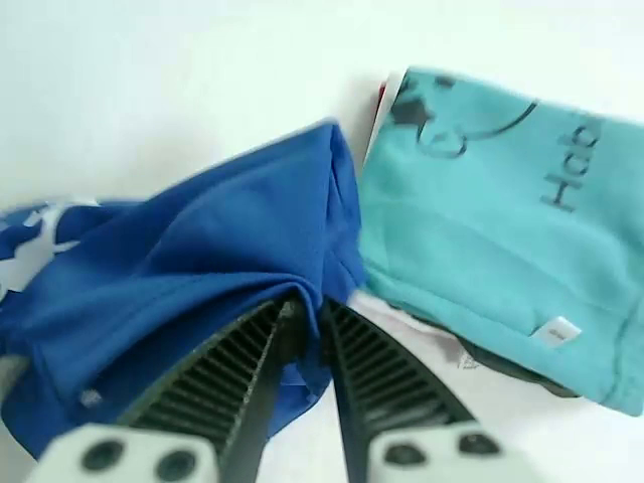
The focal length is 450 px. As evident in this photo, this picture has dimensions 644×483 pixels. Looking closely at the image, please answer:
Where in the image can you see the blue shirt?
(192, 292)

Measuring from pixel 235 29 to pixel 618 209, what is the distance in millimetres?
251

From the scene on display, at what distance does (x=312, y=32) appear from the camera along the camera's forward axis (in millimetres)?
306

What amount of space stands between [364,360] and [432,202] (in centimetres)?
12.1

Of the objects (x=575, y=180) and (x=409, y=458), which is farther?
(x=575, y=180)

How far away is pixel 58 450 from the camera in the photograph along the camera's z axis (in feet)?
0.233

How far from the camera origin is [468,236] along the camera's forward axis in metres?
0.204

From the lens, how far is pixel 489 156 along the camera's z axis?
23.6 centimetres

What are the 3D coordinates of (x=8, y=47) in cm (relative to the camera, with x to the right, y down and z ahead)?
(-20.0, -12.0, 27.8)

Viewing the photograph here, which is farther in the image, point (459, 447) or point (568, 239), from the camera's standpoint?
point (568, 239)

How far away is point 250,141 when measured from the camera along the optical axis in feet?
0.936

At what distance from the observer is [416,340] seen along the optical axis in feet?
0.887

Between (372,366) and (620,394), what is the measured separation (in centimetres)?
16.6

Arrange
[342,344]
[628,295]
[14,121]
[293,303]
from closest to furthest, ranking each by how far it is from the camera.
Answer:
[342,344], [293,303], [628,295], [14,121]

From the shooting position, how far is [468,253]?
7.91 inches

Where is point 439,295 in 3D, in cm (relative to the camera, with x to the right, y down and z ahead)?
(4.5, 2.3, 19.1)

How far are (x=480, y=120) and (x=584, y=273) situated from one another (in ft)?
0.305

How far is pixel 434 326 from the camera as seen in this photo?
243 millimetres
